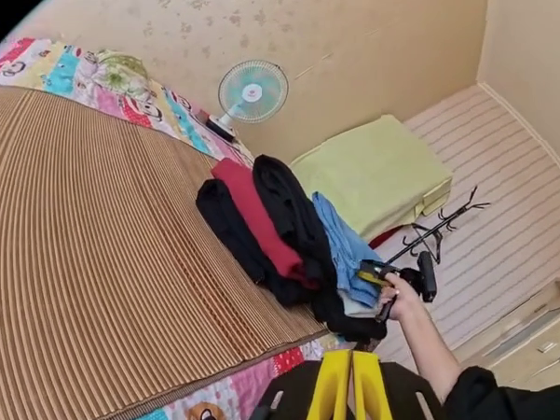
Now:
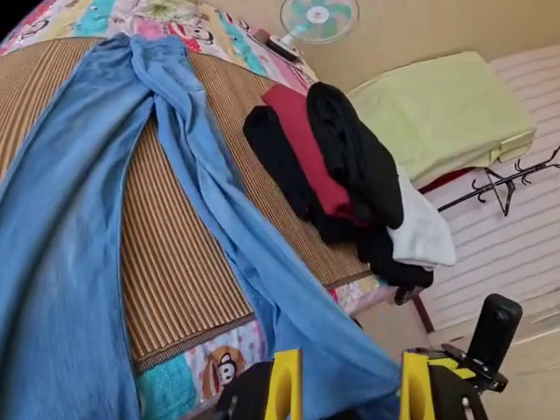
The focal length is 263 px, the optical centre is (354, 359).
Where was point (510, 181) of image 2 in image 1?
[436, 231]
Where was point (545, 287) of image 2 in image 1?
[487, 320]
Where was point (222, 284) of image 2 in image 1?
[194, 342]
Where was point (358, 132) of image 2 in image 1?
[302, 198]
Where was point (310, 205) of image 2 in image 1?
[265, 271]
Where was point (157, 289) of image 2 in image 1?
[131, 346]
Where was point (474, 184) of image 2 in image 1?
[405, 241]
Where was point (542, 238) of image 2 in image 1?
[475, 276]
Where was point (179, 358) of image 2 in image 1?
[159, 413]
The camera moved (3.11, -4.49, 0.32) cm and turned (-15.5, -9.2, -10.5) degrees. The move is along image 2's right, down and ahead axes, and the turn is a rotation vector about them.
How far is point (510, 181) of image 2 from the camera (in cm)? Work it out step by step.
In image 1: (436, 231)
Lens distortion: too large to triangulate
Depth ≈ 165.3 cm
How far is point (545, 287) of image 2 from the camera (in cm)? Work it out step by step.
In image 1: (487, 320)
Lens distortion: too large to triangulate
Depth ≈ 206.0 cm
